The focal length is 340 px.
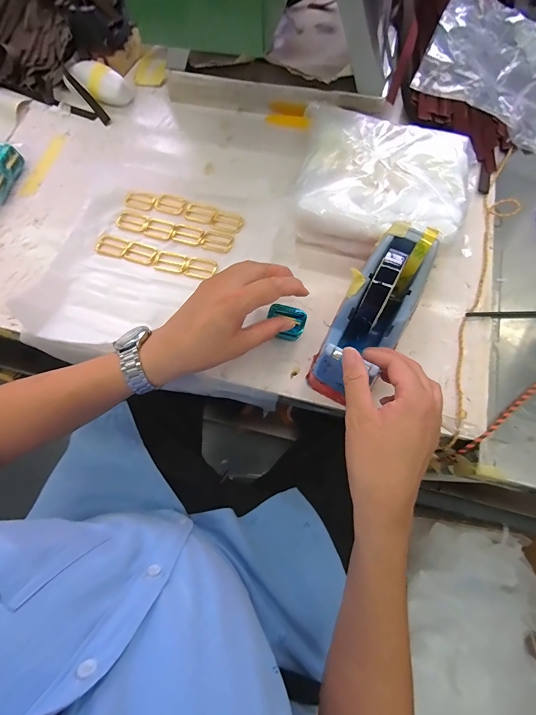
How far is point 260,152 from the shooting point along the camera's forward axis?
545 millimetres

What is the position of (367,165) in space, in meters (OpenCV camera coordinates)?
(0.134, -0.260, 0.455)

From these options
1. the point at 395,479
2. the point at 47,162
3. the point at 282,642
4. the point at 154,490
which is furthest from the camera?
the point at 47,162

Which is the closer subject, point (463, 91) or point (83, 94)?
point (463, 91)

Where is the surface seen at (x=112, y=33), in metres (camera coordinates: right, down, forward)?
(-0.272, -0.566, 0.585)

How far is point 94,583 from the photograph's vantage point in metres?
0.24

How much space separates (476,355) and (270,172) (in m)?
0.40

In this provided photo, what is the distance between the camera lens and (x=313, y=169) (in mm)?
459

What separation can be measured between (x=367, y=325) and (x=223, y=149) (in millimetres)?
419

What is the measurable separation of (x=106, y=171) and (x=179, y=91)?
0.20 meters

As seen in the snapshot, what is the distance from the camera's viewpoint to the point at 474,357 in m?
0.42

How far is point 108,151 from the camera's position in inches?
22.20

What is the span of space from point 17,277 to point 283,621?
1.909 feet

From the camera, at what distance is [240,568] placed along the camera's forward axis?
1.386 feet

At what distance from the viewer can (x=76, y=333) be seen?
1.456 feet

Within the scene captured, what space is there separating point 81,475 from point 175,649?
0.32 meters

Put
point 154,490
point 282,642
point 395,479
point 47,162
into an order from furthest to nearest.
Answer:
1. point 47,162
2. point 154,490
3. point 282,642
4. point 395,479

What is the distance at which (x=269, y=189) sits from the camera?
0.51 metres

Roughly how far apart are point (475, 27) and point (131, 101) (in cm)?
59.0

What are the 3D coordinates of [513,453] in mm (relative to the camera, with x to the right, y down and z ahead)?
(275, 107, 375)

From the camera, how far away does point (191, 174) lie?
1.767ft

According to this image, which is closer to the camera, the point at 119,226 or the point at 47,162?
the point at 119,226
